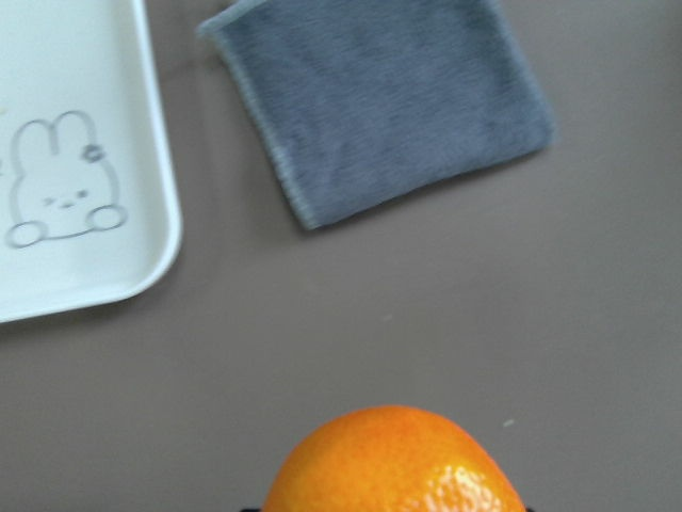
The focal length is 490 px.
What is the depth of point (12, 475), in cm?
22.3
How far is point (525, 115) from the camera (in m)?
0.22
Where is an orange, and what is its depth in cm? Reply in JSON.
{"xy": [394, 465], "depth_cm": 13.1}
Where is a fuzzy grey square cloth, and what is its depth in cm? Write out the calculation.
Location: (384, 107)
Endpoints: (256, 122), (508, 33)
Size in pixels = sqrt((508 - 256)^2 + (122 - 33)^2) = 267 px
True size: about 12.1 cm
Distance = focal length * true size / size in pixels = 490 * 12.1 / 267 = 22.2 cm
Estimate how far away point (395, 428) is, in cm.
14.4
